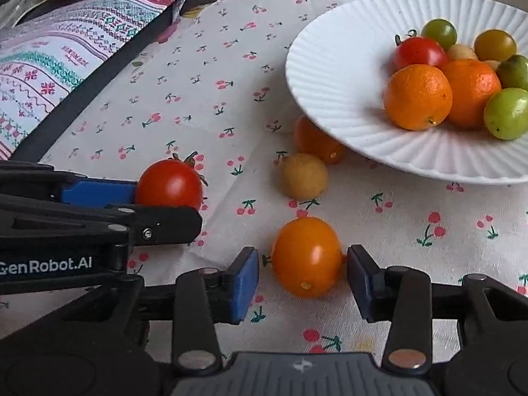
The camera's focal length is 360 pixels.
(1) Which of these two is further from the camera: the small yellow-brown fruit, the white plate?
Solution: white plate
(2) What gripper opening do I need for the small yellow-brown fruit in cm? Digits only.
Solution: 2.6
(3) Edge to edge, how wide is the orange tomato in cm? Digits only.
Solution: 2.8
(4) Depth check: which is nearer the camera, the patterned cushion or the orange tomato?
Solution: orange tomato
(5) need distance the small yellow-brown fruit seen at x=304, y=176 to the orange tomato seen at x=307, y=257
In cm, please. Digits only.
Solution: 6.0
